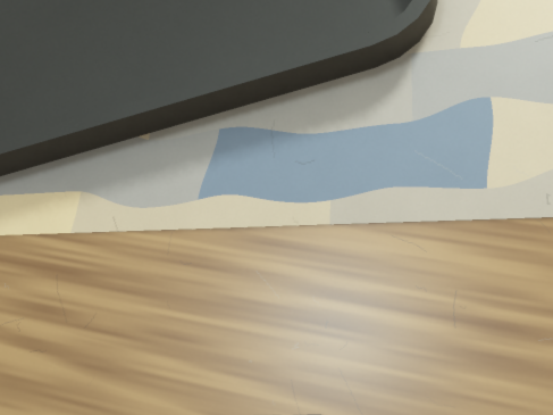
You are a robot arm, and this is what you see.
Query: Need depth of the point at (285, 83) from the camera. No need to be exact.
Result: It's roughly 0.25 metres from the lens.
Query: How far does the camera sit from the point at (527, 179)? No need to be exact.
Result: About 0.22 metres from the camera.
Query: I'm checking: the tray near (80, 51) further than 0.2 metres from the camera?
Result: yes
